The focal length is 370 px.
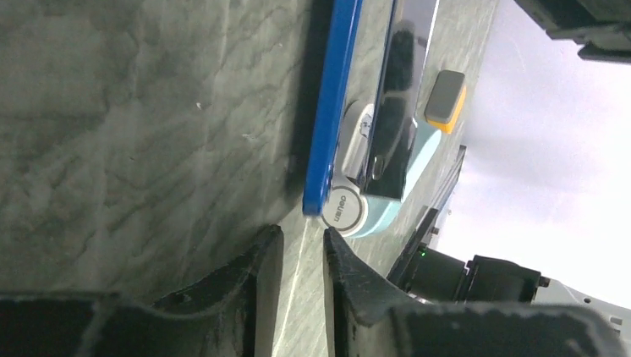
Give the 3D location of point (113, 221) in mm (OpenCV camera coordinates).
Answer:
(-47, 10, 84)

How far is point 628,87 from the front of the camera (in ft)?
1.628

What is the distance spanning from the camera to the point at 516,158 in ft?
2.036

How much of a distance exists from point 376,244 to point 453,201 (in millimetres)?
468

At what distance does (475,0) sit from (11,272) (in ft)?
1.321

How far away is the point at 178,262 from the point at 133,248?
19 mm

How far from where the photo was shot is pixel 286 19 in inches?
4.58

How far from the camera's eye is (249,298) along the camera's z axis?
91 millimetres

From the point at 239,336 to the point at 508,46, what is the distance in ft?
1.996

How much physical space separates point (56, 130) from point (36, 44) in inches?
0.60

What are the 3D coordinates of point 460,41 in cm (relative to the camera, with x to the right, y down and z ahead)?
(13.9, -13.2, 35.1)

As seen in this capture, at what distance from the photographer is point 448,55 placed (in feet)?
1.074

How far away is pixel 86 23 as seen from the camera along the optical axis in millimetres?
67

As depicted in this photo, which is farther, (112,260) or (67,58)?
(112,260)

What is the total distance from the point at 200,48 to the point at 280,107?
4.2 centimetres

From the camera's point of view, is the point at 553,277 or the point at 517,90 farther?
the point at 553,277

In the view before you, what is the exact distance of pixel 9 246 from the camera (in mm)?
67

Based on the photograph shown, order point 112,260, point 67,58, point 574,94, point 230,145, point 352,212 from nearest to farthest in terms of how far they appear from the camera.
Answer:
1. point 67,58
2. point 112,260
3. point 230,145
4. point 352,212
5. point 574,94

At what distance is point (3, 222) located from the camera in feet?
0.212

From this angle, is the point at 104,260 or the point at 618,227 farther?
the point at 618,227

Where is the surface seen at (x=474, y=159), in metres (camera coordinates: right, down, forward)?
(0.289, -0.034, 0.661)

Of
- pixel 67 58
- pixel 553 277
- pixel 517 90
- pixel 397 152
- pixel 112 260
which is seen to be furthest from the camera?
pixel 553 277

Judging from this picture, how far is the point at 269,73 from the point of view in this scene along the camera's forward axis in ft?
0.384
